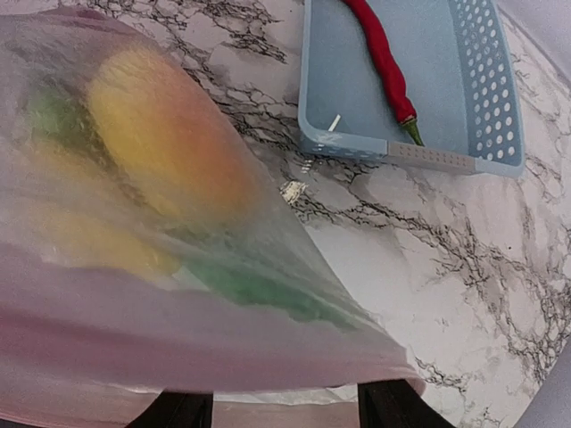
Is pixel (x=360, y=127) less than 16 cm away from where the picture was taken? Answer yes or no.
No.

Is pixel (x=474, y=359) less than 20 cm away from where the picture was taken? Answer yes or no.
No.

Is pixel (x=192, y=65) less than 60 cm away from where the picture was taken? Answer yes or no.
Yes.

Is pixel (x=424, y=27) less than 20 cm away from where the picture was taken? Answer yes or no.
No.

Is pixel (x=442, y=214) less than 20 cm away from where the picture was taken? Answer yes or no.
No.

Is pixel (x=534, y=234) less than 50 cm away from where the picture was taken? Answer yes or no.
Yes.

